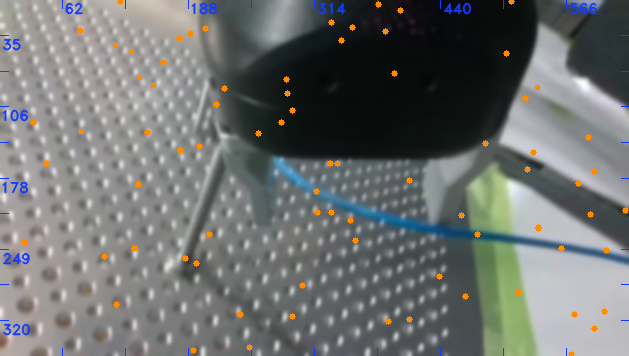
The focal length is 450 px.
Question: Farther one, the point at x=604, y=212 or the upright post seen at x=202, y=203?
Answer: Farther: the point at x=604, y=212

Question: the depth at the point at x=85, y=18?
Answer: The depth is 401 mm.

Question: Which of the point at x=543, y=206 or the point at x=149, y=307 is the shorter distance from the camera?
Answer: Going with the point at x=149, y=307.

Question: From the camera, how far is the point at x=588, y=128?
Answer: Maybe 741 mm.

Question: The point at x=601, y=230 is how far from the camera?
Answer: Roughly 546 mm.

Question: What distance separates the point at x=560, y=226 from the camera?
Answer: 494 mm or so.

